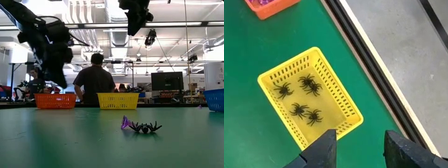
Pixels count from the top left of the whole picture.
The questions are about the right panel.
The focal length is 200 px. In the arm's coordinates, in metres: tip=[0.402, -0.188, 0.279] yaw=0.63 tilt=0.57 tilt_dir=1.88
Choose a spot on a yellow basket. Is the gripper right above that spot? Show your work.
Yellow basket: pixel (311, 98)
Spot straight below the gripper: (322, 143)
Error right in the picture ≈ -0.024 m
Error up in the picture ≈ 0.083 m
Picture right, in the arm's axes = (cos(yaw), sin(yaw)) = (cos(0.63), sin(0.63)) = (0.808, 0.589)
Picture up, in the arm's axes = (-sin(yaw), cos(yaw)) = (-0.589, 0.808)
Move = error right × picture right + error up × picture up = -0.024 × (0.808, 0.589) + 0.083 × (-0.589, 0.808) = (-0.068, 0.053) m
Goal = tip + move = (0.402, -0.188) + (-0.068, 0.053) = (0.334, -0.135) m
Length of the move = √((-0.068)² + 0.053²) = 0.086 m
Lined up (within 0.02 m)? 0.086 ≥ 0.02, so no
